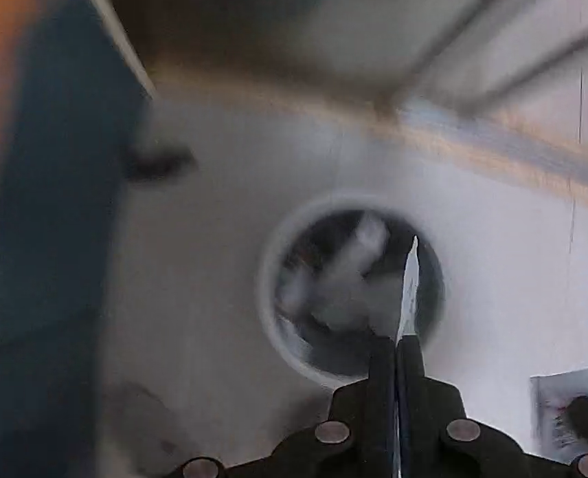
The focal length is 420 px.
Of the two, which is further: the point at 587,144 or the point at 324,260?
the point at 587,144

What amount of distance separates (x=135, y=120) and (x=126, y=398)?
19.54 inches

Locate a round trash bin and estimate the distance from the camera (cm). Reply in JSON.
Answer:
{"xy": [278, 320], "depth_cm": 52.0}

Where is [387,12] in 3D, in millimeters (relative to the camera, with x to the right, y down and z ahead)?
(107, -291, 468)

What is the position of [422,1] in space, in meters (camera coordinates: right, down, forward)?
(0.139, -0.285, 0.421)

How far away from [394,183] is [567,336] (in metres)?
0.581

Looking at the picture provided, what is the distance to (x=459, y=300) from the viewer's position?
804 millimetres

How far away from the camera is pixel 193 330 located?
739mm

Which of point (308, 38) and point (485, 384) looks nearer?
point (308, 38)

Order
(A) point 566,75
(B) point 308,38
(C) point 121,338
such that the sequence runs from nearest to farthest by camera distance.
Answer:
1. (A) point 566,75
2. (B) point 308,38
3. (C) point 121,338

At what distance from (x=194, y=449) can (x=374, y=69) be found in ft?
2.521

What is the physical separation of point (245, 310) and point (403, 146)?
0.439 meters

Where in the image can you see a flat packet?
[409, 293]

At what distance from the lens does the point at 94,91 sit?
0.420m

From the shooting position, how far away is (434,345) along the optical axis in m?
0.795

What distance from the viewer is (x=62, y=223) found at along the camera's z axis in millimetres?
421

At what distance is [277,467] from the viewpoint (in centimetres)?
7.0

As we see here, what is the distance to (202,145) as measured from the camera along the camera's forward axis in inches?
29.47

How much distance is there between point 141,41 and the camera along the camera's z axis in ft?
2.301
